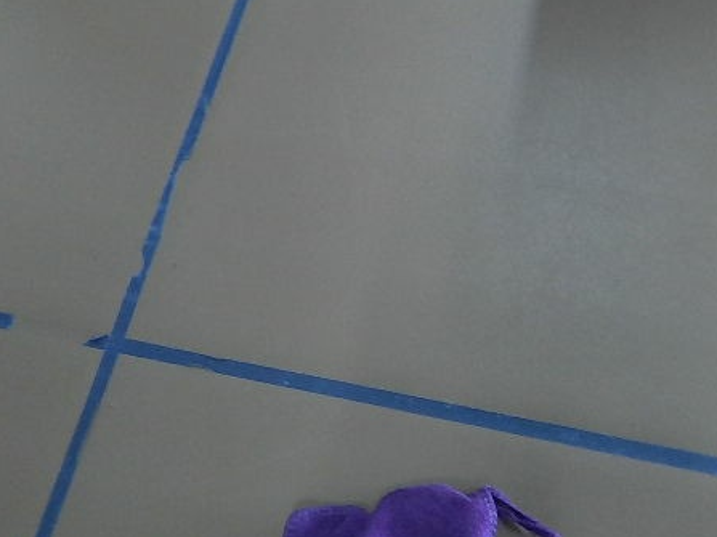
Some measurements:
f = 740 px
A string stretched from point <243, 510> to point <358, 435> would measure 7.6 cm.
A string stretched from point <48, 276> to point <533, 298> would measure 30.6 cm.
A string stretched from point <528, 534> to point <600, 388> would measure 9.0 cm.
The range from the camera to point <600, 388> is 40.6 cm.
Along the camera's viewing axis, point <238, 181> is 49.5 cm out.
